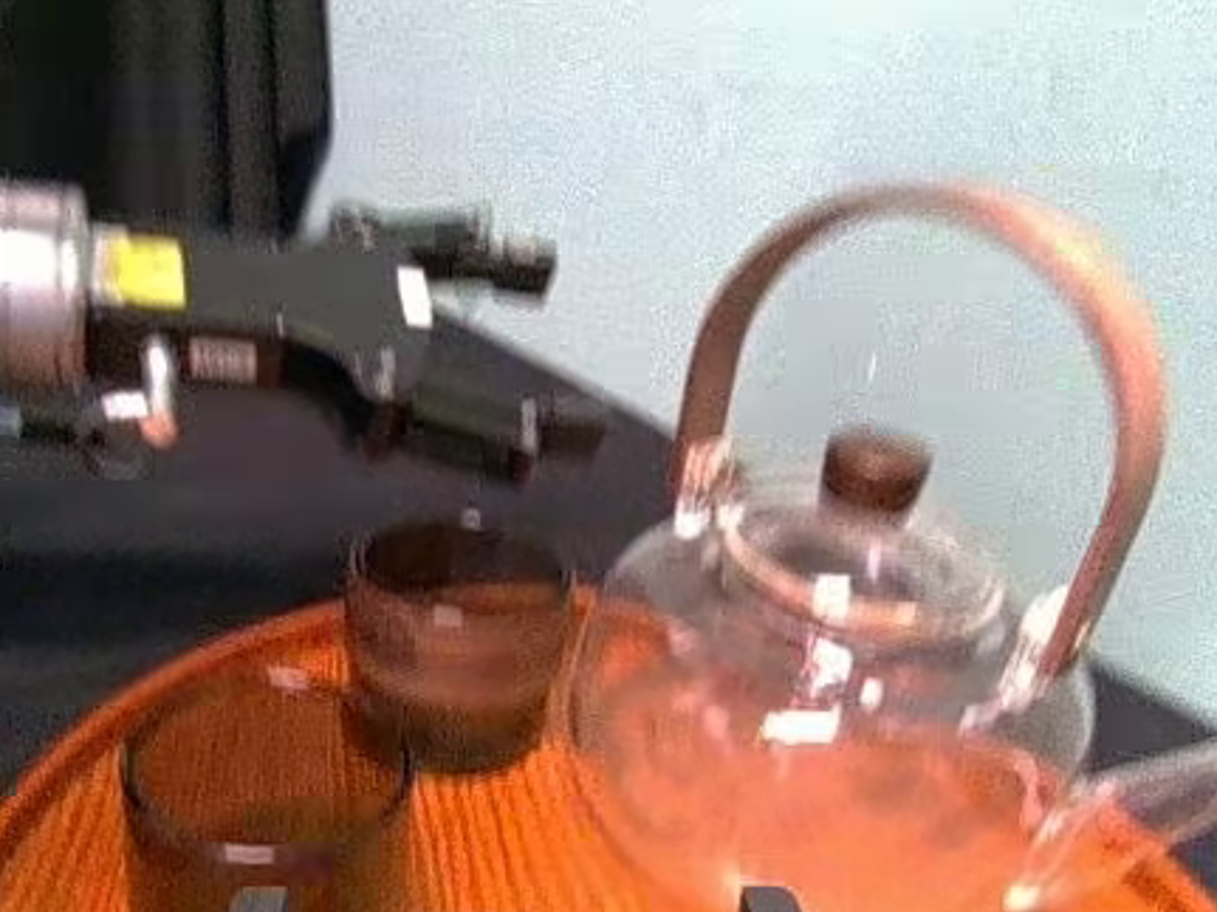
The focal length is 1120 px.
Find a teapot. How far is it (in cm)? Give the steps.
Position in the image: (823, 704)
Edges: (576, 664), (1149, 492)
Size in the image = sqrt((1149 - 576)^2 + (664 - 492)^2) = 598 px
Real size ≈ 14.8 cm
Distance from the camera = focal length * real size / size in the image = 1120 * 14.8 / 598 = 27.7 cm
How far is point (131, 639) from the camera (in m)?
0.405
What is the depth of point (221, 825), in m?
0.291
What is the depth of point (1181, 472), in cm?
42.7
